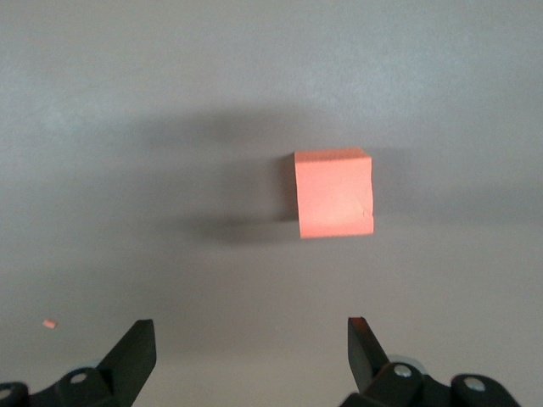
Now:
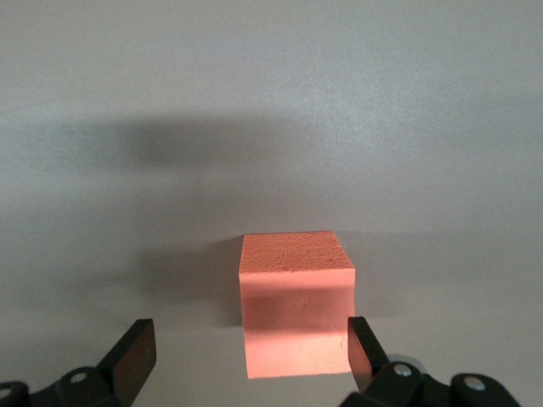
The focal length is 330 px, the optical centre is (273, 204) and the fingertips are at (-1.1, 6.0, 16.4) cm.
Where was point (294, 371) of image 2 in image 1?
[332, 232]
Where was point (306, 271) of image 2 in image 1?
[339, 161]
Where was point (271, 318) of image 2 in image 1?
[317, 193]
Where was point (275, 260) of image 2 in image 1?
[318, 157]
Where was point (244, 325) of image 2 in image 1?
[298, 199]
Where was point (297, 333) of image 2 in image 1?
[333, 204]
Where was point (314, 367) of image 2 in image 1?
[345, 229]
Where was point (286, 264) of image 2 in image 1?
[325, 158]
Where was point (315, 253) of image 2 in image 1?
[345, 154]
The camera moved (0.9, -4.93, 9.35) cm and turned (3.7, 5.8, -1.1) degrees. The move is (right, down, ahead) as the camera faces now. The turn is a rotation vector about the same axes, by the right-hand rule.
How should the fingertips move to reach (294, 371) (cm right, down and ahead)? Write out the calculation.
Same point in image 1: (332, 232)
Lens distortion: small
Corrected for the turn = (332, 232) rotated by (-3.7, -5.8, 1.1) degrees = (298, 254)
Shift in y = 254 − 371 = -117 px
Pixels from centre = 254 − 204 = 50 px
Depth = (focal length × move down − pixels from centre × move ahead) ÷ shift = (330 × (-4.93) − 50 × 9.35) ÷ (-117) = (-1626.9 − 467.5) ÷ (-117) = -2094.4 ÷ (-117) = 17.9 cm
Right of the camera ≈ 1.2 cm
Down from the camera ≈ 9.2 cm
Offset = (right, down, depth) − fingertips = (1.2, 9.2, 17.9) − (-1.1, 6.0, 16.4) = (2.3, 3.2, 1.5) cm
Between the fingers? no
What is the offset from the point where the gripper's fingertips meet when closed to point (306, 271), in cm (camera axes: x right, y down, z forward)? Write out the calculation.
Same point in image 1: (339, 161)
Lens distortion: small
Corrected for the turn = (339, 161) rotated by (-3.7, -5.8, 1.1) degrees = (305, 184)
Shift in y = 184 − 271 = -87 px
Pixels from centre = 184 − 204 = -20 px
Depth = (focal length × move down − pixels from centre × move ahead) ÷ shift = (330 × (-4.93) − (-20) × 9.35) ÷ (-87) = (-1626.9 − (-187)) ÷ (-87) = -1439.9 ÷ (-87) = 16.6 cm
Right of the camera = (x − centre x) × depth ÷ focal length = (306 − 273) × 16.6 ÷ 330 = 1.7 cm
Down from the camera = (y − centre y) × depth ÷ focal length = (271 − 204) × 16.6 ÷ 330 = 3.4 cm
Offset = (right, down, depth) − fingertips = (1.7, 3.4, 16.6) − (-1.1, 6.0, 16.4) = (2.8, -2.6, 0.2) cm
Between the fingers? no
